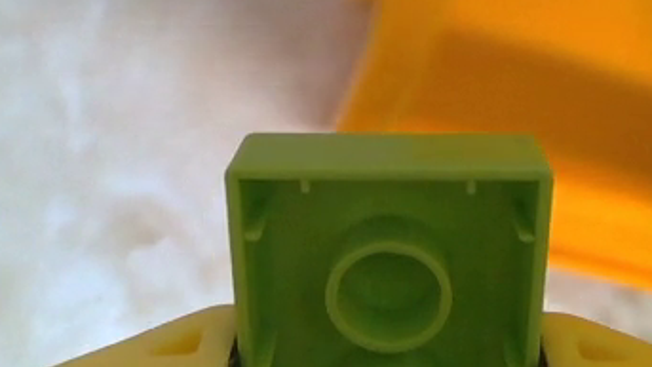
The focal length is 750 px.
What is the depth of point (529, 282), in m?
0.08
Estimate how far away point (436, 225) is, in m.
0.08
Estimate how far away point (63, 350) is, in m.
0.18
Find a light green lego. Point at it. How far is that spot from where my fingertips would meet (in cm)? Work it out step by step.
Where the fingertips would meet: pixel (391, 349), depth ≈ 9.4 cm
Light green lego: pixel (390, 250), depth ≈ 7.7 cm
Ahead = object depth − fingertip depth = 7.7 − 9.4 = -1.7 cm
Right of the fingertips ≈ 0.0 cm
Down from the fingertips ≈ -1.6 cm
Straight-line distance = √(ahead² + right² + down²) = √((-1.7)² + 0.0² + (-1.6)²) = 2.3 cm
